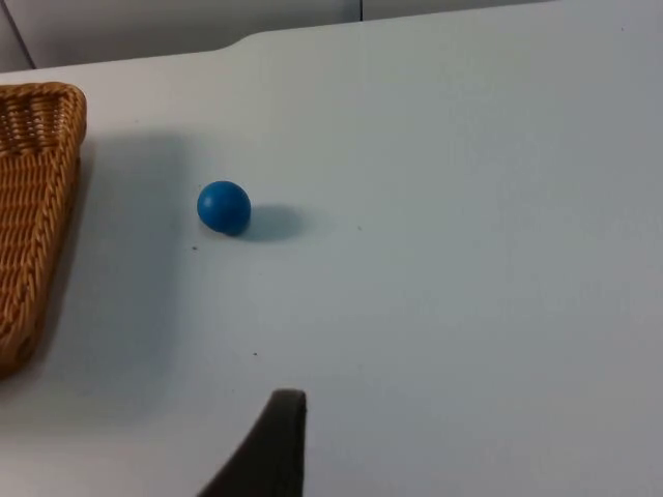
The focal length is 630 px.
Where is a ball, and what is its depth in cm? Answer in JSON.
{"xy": [223, 207], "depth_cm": 49.1}
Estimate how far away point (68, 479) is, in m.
0.393
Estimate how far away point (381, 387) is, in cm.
42.0
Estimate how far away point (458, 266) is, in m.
0.485
